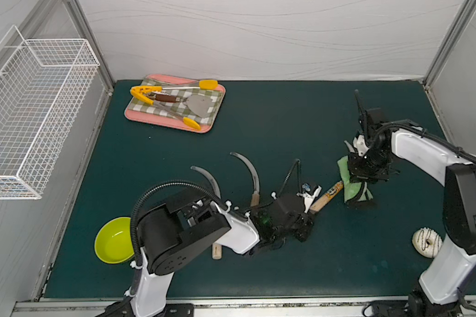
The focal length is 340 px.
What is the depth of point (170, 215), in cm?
51.9
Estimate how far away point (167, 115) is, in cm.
112.2
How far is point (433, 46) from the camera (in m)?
1.17
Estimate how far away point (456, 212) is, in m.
0.51
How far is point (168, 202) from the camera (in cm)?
52.4
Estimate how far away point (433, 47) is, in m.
1.17
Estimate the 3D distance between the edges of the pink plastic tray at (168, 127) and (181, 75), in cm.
22.3
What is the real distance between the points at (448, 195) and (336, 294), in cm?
41.3
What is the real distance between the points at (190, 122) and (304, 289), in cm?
58.1
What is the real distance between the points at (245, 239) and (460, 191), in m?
0.38
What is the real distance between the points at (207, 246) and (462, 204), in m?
0.38
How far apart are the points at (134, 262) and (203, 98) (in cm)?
70.7
